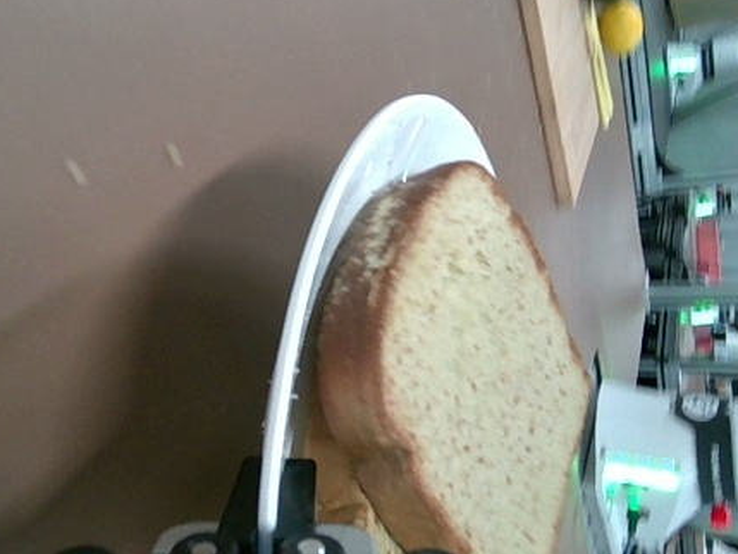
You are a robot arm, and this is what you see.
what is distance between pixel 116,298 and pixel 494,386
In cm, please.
11.9 centimetres
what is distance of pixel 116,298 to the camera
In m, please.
0.200 metres
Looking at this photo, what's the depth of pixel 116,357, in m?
0.200 metres
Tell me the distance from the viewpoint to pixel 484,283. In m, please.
0.207 metres
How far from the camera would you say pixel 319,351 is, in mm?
170 millimetres
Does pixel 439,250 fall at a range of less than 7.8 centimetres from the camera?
No
